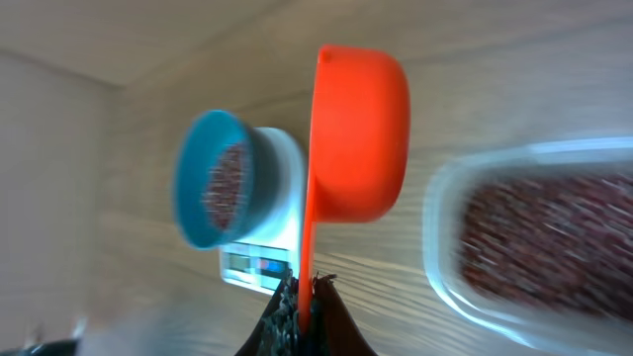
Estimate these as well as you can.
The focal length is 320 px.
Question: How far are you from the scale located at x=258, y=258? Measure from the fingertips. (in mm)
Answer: 350 mm

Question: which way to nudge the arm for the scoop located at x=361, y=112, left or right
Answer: right

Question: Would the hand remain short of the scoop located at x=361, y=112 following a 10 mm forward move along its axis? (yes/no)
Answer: yes

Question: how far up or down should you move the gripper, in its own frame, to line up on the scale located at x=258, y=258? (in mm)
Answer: 207 mm down

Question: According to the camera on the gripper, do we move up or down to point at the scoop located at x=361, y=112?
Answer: up

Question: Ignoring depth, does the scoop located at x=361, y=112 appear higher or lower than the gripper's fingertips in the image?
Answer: higher

